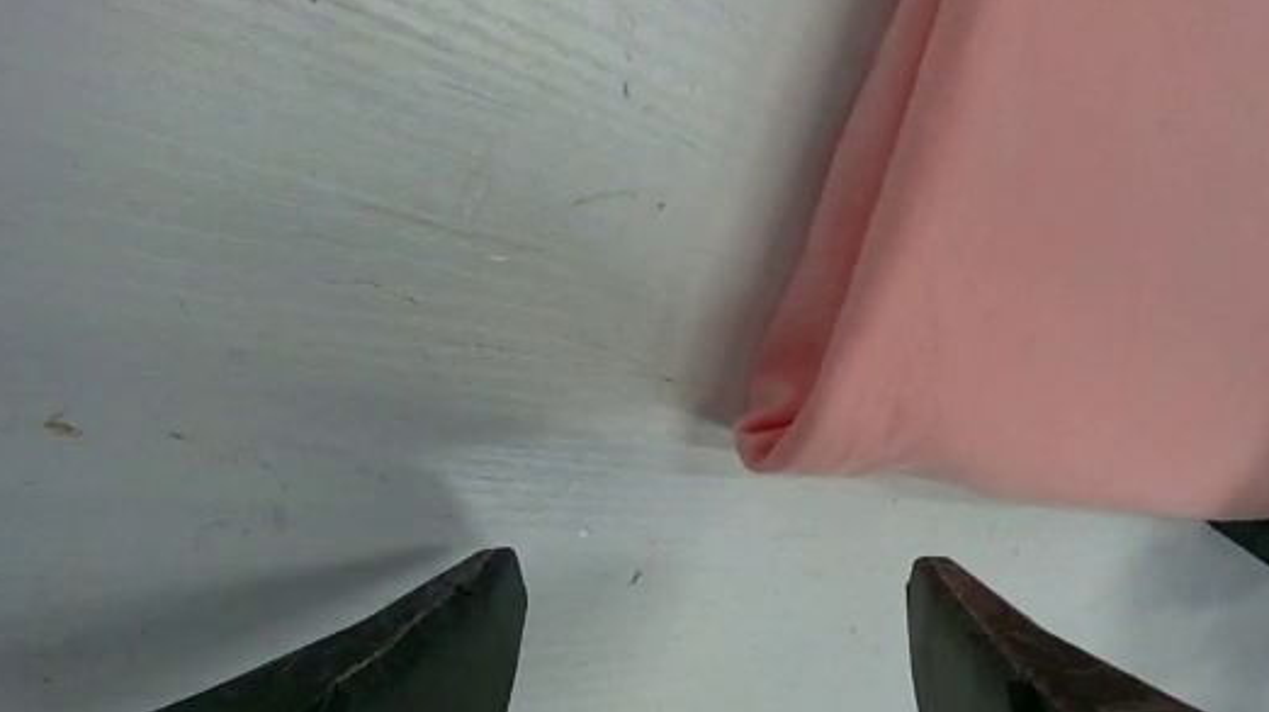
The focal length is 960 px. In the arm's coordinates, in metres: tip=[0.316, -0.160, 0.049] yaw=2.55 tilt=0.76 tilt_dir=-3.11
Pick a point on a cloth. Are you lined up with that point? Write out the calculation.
Cloth: at (1160, 149)
Going straight down, the gripper lands at: (602, 493)
Gap right in the picture ≈ 0.125 m
Gap up in the picture ≈ 0.051 m
Picture right, in the arm's axes = (cos(yaw), sin(yaw)) = (cos(2.55), sin(2.55)) = (-0.830, 0.558)
Picture up, in the arm's axes = (-sin(yaw), cos(yaw)) = (-0.558, -0.830)
Move = gap right × picture right + gap up × picture up = 0.125 × (-0.830, 0.558) + 0.051 × (-0.558, -0.830) = (-0.132, 0.027) m
New position = tip + move = (0.316, -0.160) + (-0.132, 0.027) = (0.184, -0.133) m
Distance to move = √((-0.132)² + 0.027²) = 0.135 m
Lined up (within 0.02 m)? 0.135 ≥ 0.02, so no
